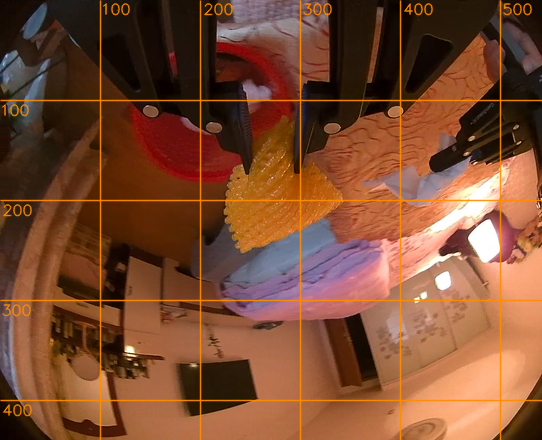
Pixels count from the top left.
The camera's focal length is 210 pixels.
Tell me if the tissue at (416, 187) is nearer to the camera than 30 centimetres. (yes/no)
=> Yes
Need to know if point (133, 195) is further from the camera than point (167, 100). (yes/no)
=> Yes
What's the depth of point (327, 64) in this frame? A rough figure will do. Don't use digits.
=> Sixteen centimetres
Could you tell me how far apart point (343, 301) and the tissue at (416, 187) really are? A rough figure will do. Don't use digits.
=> One hundred eighteen centimetres
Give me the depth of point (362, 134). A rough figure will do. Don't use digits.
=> Twenty-four centimetres
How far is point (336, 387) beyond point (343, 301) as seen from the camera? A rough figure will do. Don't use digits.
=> One hundred ninety-five centimetres
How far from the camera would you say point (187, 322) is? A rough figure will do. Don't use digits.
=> One hundred seventy-one centimetres
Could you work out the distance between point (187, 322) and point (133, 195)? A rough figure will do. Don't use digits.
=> One hundred thirty-seven centimetres
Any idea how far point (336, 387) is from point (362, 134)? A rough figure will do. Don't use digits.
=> Four hundred eighty-one centimetres
